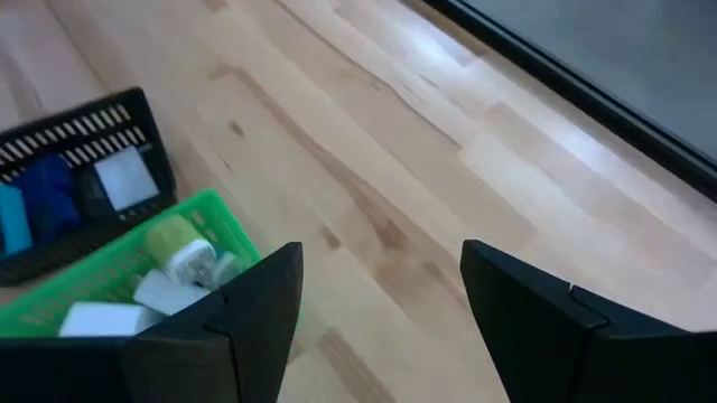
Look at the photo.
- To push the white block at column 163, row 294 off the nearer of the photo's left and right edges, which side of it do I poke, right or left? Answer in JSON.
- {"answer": "right"}
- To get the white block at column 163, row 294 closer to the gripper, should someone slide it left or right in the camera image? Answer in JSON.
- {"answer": "right"}
